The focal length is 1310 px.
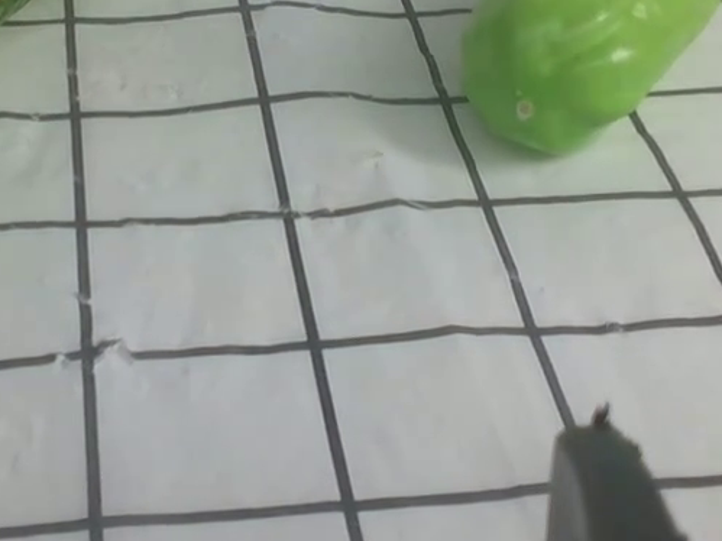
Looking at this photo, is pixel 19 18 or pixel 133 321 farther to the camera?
pixel 19 18

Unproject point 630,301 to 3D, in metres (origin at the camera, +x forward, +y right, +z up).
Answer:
(0.299, 0.059, -0.007)

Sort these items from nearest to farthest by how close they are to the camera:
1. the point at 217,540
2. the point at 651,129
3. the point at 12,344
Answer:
the point at 217,540, the point at 12,344, the point at 651,129

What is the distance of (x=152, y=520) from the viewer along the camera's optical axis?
244 millimetres

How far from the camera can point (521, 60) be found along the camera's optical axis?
0.300 metres

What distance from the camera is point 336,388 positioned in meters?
0.271

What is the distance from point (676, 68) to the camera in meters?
0.361

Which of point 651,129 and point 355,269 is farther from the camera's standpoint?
point 651,129

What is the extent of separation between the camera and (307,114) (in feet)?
1.080

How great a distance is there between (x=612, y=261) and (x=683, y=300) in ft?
0.057

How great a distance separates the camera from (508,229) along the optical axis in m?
0.310

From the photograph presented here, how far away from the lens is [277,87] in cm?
33.6

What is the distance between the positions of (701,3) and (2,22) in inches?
6.95

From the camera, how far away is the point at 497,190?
319 millimetres

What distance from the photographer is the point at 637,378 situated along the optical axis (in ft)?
0.932

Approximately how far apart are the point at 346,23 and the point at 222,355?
0.401 feet

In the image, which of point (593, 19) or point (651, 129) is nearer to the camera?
point (593, 19)

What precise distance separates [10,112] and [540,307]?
136mm

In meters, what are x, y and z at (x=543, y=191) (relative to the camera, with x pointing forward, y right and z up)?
(0.321, 0.043, 0.019)

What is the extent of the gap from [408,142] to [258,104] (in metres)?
0.039

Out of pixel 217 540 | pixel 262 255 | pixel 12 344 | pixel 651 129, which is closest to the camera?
pixel 217 540

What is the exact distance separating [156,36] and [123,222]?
0.070 m

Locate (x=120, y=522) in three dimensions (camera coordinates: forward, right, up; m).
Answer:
(0.243, -0.045, -0.047)
